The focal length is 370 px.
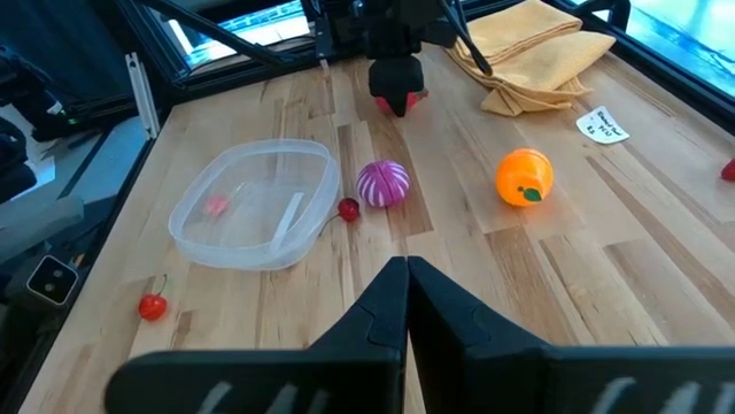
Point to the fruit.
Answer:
(414, 99)

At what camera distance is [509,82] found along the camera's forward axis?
19.00 inches

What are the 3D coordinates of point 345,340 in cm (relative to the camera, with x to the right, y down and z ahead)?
(-0.5, 2.2, 6.1)

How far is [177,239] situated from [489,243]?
305 millimetres

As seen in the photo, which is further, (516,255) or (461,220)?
(461,220)

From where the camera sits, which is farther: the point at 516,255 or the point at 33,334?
the point at 33,334

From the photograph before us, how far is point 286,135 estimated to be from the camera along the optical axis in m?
0.557

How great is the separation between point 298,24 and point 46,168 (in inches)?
95.15

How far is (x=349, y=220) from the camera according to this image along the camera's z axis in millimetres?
406

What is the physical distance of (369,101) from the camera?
1.895ft

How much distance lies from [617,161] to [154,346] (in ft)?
1.634

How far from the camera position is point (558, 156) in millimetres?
414

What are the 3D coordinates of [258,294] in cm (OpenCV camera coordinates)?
(-11.2, 8.4, 36.4)

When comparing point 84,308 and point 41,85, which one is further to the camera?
point 41,85

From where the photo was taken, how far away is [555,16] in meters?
0.590

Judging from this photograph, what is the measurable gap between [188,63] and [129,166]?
0.280m

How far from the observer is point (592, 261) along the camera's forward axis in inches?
12.59

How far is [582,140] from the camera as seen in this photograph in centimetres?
42.4
